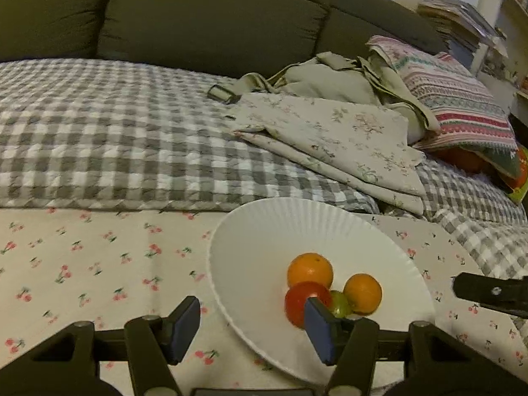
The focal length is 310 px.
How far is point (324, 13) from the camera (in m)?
0.720
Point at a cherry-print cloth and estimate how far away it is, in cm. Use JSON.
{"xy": [5, 278], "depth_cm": 21.2}
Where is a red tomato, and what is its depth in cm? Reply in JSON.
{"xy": [297, 291], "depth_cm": 23.9}
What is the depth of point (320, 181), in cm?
39.8
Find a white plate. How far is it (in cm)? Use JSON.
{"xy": [257, 240], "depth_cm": 29.5}
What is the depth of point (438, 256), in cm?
36.3
